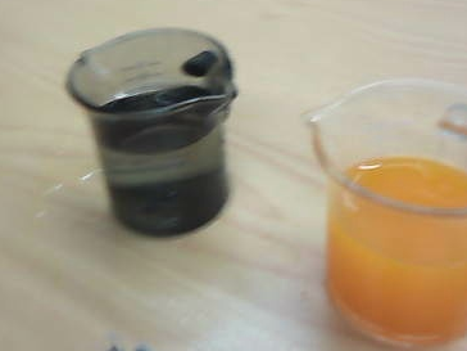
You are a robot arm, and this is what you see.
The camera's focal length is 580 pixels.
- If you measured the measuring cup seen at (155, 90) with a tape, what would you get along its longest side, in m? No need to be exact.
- The overall length of the measuring cup seen at (155, 90) works out to 0.08 m.
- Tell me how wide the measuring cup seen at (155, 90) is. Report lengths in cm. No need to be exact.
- Edge to edge, the measuring cup seen at (155, 90) spans 5 cm.
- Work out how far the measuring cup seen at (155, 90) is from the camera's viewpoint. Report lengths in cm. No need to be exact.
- The distance between the lens and the measuring cup seen at (155, 90) is 24 cm.
